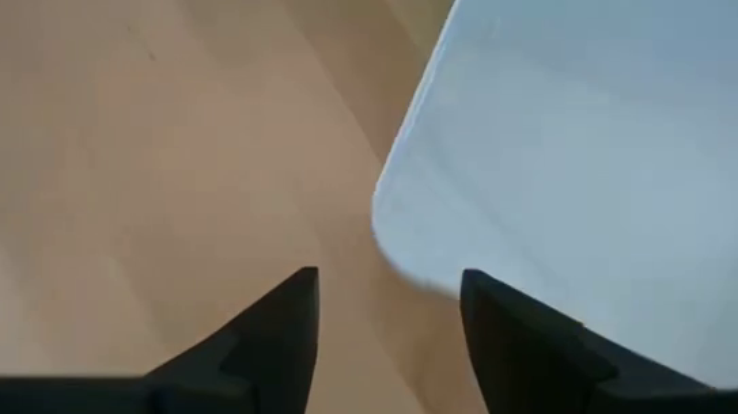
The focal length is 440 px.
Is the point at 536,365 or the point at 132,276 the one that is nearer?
the point at 536,365

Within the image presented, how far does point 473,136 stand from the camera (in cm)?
21.7

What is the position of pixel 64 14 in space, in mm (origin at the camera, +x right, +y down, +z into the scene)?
(-158, -100, 222)

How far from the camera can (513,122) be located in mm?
219

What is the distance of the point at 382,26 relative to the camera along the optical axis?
23.7 centimetres

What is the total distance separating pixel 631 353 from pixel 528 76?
18.0 cm

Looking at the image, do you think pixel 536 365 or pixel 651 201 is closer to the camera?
pixel 536 365

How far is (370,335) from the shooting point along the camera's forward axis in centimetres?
22.1

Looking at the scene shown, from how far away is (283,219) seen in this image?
0.222m

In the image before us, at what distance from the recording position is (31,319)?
0.669 feet

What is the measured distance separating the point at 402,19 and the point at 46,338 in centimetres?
24.3

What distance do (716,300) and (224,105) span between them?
266 mm

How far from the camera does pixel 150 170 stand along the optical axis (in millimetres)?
218

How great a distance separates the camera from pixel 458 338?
8.89 inches

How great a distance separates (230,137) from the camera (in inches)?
8.80

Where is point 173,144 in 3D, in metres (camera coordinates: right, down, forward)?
(-0.100, -0.032, 0.220)

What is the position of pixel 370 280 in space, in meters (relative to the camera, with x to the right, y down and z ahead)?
(0.000, 0.038, 0.223)

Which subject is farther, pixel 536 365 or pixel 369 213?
pixel 369 213

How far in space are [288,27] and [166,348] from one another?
0.176 meters

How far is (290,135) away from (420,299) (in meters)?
0.108

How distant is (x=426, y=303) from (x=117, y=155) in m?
0.174
